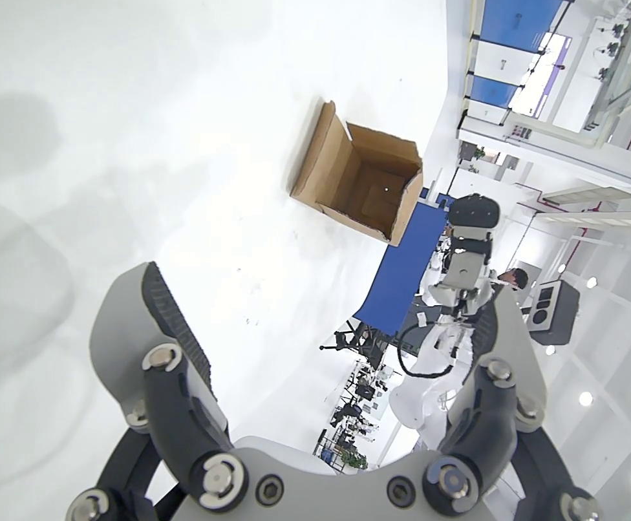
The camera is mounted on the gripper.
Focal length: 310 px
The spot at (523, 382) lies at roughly 80 millimeters from the camera.
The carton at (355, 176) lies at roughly 354 millimeters from the camera.
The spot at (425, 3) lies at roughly 363 millimeters from the camera.
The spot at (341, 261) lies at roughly 489 millimeters from the camera.
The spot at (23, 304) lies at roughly 110 millimeters from the camera.
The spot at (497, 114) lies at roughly 5747 millimeters from the camera.
